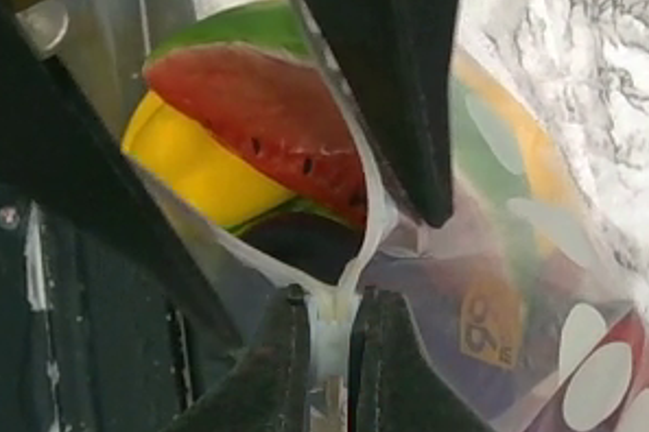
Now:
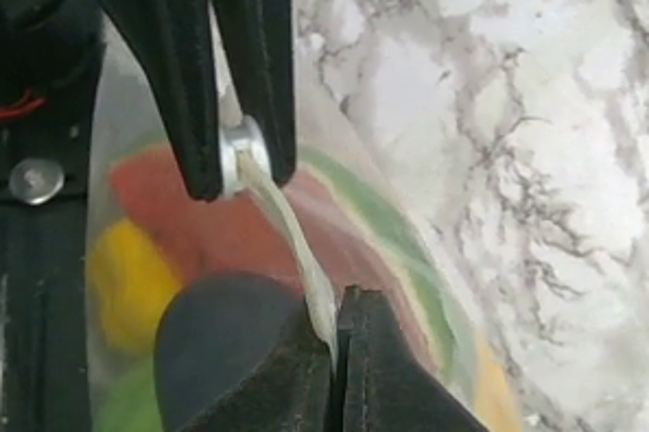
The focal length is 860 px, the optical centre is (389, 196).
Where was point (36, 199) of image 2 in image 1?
[46, 46]
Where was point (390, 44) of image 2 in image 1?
out of view
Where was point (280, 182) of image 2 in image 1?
moved
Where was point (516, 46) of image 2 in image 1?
out of view
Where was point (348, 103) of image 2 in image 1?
out of view
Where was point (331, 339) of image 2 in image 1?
on the gripper
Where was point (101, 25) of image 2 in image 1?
out of view
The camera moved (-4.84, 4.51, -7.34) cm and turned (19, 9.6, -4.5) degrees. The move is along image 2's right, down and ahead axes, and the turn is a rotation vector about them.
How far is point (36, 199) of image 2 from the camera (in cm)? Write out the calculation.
Same point in image 1: (46, 46)
Lens distortion: small
With the camera's turn undone = (46, 46) rotated by (-19, -9.6, 4.5) degrees = (-129, 299)
Disparity in x = -129 - 36 = -165 px
Pixels from centre = -129 - 389 = -518 px
Depth = (focal length · move right - pixels from centre · move ahead) / disparity = (860 · (-4.84) - (-518) · (-7.34)) / (-165) = (-4162.4 - 3802.12) / (-165) = -7964.52 / (-165) = 48.3 cm
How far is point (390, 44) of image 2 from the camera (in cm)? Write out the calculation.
Same point in image 1: out of view, so can't triangulate
Depth ≈ 55.4 cm
